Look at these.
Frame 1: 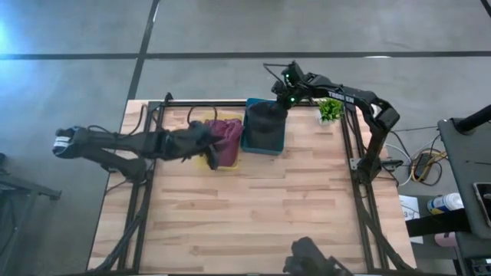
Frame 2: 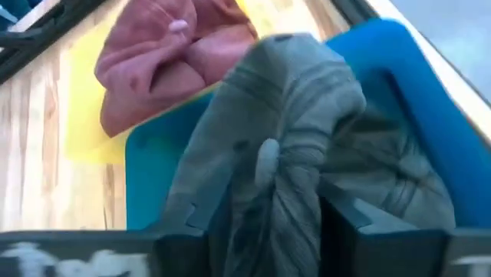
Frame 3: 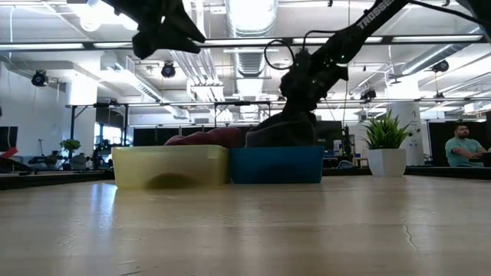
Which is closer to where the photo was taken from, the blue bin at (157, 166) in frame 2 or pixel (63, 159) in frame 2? blue bin at (157, 166) in frame 2
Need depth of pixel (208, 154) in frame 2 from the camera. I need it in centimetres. 12.2
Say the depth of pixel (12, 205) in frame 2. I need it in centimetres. 42.7
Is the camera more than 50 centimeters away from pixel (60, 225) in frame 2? No
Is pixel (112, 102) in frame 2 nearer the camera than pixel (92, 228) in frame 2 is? Yes
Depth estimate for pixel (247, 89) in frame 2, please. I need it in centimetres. 12.0
